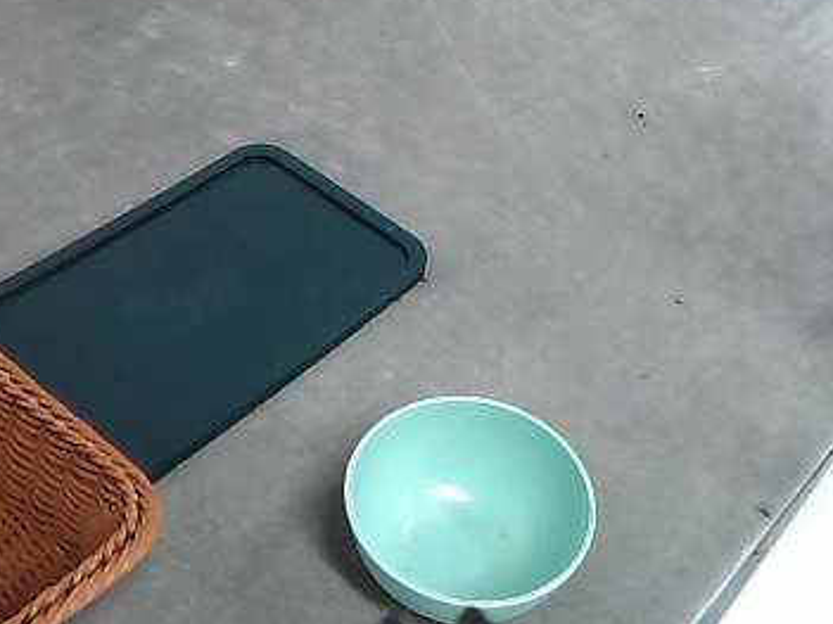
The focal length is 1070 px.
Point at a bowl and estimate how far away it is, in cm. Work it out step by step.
Position in the image: (471, 506)
Endpoints: (345, 511), (596, 511)
Span in the image = 596 - 345 = 251 px
True span ~ 12.3 cm
Distance = focal length * true span / span in the image = 1070 * 12.3 / 251 = 52.4 cm
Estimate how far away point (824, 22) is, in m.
0.952
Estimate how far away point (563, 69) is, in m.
0.852
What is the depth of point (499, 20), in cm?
88.8
